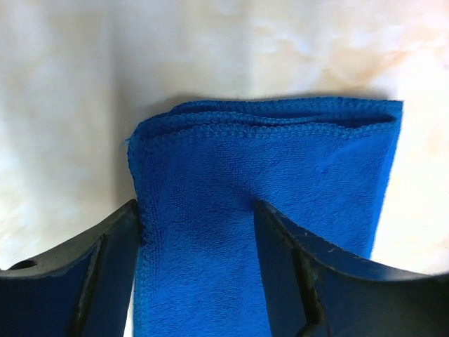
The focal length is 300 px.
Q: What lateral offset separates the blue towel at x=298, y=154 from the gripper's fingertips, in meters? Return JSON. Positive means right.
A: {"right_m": 0.052}
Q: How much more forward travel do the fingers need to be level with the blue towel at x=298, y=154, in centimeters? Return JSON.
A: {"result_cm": 2.5}
